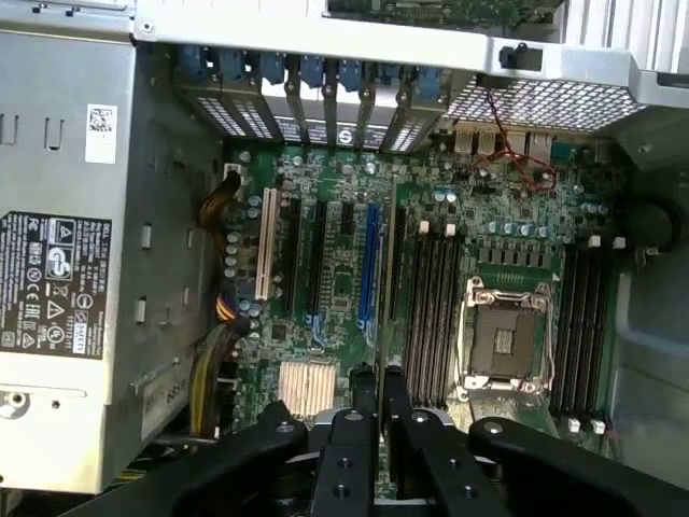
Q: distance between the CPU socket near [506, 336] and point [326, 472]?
29.4 cm

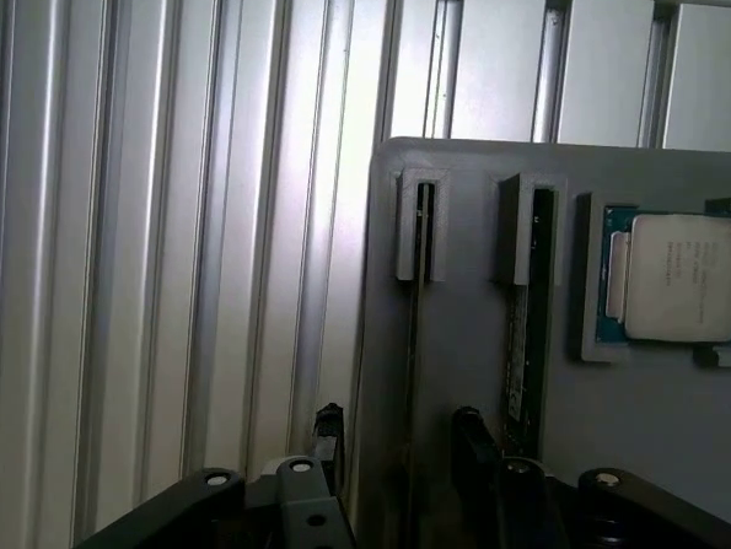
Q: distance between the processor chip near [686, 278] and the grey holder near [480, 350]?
7.1 cm

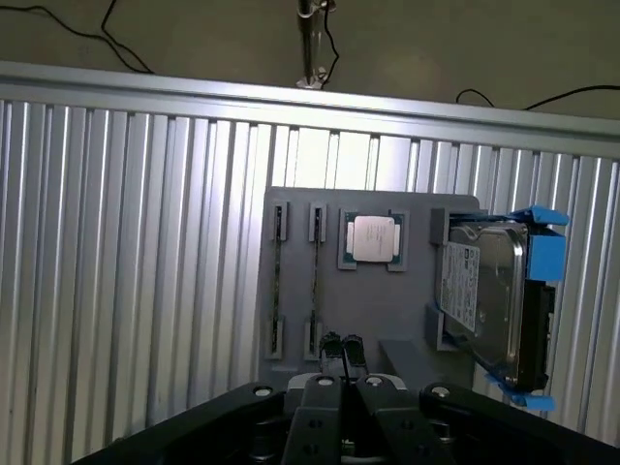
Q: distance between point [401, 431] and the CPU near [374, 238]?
27.9 cm

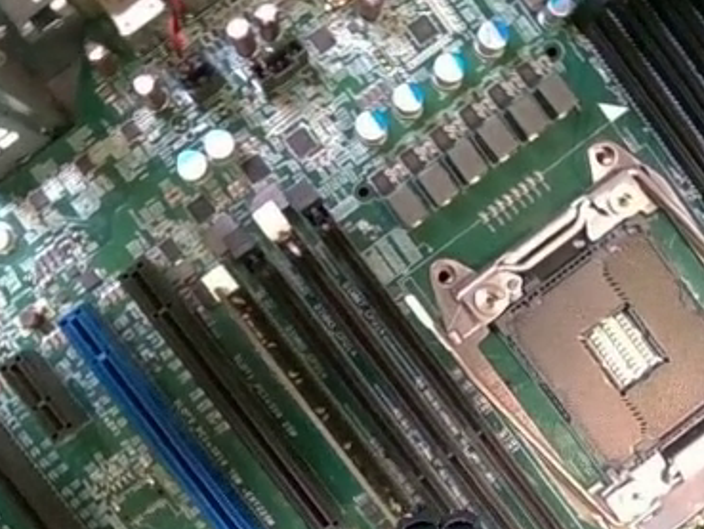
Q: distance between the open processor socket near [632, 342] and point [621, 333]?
0.4 cm

